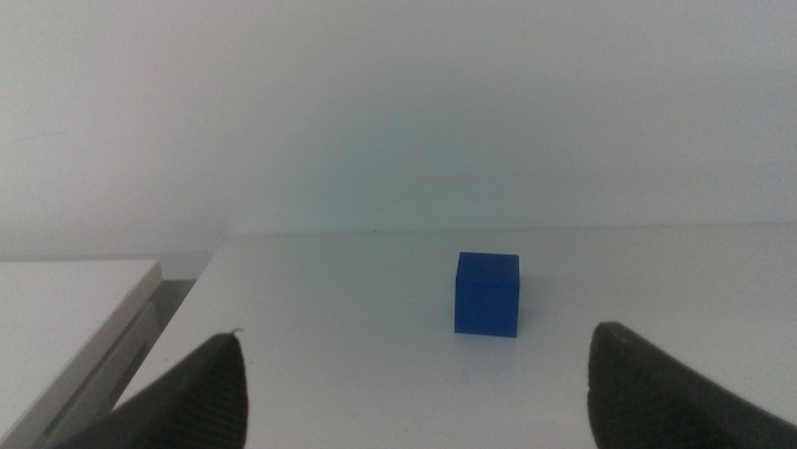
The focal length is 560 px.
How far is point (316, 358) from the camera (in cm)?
44.4
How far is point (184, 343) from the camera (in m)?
0.467
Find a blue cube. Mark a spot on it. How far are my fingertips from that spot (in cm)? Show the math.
Where the fingertips would meet: pixel (422, 363), depth ≈ 11.9 cm
Blue cube: pixel (488, 272), depth ≈ 45.6 cm
Ahead = object depth − fingertip depth = 45.6 − 11.9 = 33.7 cm
Right of the fingertips ≈ 6.4 cm
Down from the fingertips ≈ 0.8 cm
Straight-line distance = √(ahead² + right² + down²) = √(33.7² + 6.4² + 0.8²) = 34.3 cm
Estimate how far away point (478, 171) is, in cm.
61.3
